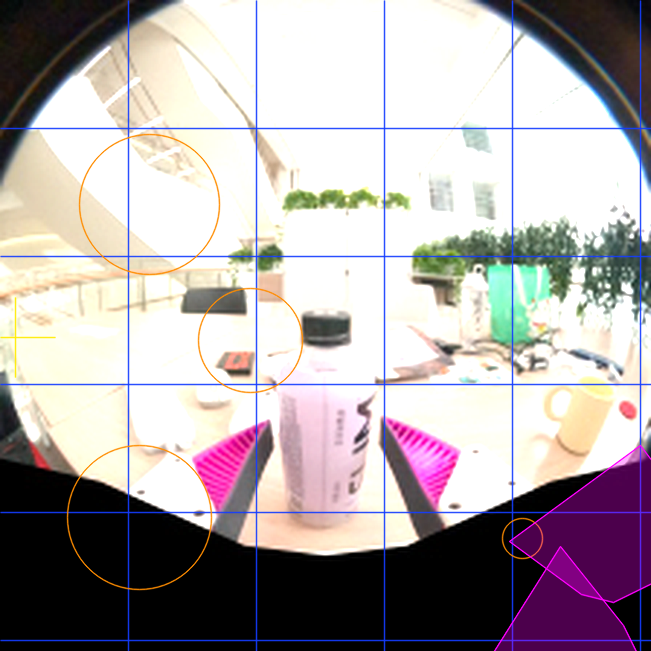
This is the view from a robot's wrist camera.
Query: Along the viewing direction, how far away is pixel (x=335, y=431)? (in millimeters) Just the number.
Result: 120
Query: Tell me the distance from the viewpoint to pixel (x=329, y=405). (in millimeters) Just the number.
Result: 117
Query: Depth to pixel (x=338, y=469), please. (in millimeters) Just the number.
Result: 125
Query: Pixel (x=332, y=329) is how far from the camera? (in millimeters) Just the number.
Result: 123
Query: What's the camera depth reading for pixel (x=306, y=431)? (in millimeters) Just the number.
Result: 122
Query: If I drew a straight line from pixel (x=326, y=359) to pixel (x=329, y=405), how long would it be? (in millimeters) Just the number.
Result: 23
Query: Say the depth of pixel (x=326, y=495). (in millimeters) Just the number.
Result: 129
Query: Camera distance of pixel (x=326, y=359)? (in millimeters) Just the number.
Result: 126
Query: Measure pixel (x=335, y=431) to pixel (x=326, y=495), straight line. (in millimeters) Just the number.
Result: 51
